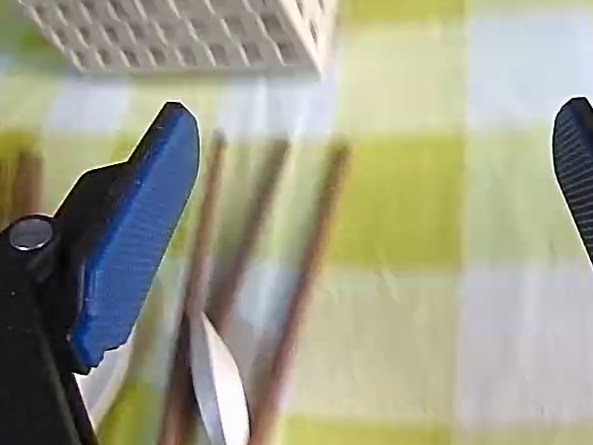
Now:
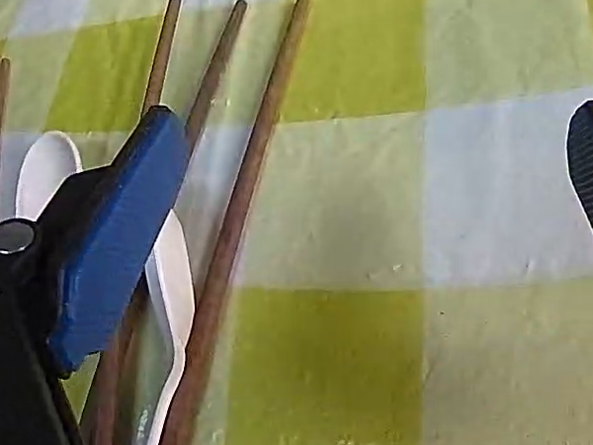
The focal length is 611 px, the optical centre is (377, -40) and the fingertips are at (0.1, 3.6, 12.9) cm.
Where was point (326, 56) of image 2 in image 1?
[369, 209]
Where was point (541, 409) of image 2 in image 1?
out of view
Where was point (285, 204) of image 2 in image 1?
[329, 343]
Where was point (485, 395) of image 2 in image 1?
out of view
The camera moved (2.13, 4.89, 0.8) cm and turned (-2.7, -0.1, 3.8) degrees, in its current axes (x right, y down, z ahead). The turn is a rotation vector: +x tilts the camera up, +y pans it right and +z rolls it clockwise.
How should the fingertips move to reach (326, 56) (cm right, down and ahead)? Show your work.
Same point in image 1: (369, 209)
Lens distortion: too large to triangulate
Depth by eye ~ 21.6 cm
Right of the camera = (x - centre x) * depth / focal length = (326 - 377) * 21.6 / 611 = -1.8 cm
Down from the camera = (y - centre y) * depth / focal length = (56 - (-40)) * 21.6 / 611 = 3.4 cm
From the fingertips = (right, down, depth) - fingertips = (-1.8, 3.4, 21.6) - (0.1, 3.6, 12.9) = (-1.9, -0.2, 8.7) cm
If I closed now, would that point be between the fingertips? no
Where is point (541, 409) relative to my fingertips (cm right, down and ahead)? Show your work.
Same point in image 1: out of view, so can't triangulate
Depth by eye ~ 11.9 cm
Right of the camera ~ 4.1 cm
Down from the camera ~ 11.3 cm
From the fingertips = (right, down, depth) - fingertips = (4.1, 11.3, 11.9) - (0.1, 3.6, 12.9) = (4.0, 7.7, -1.0) cm
If I closed now, would that point be between the fingertips? no
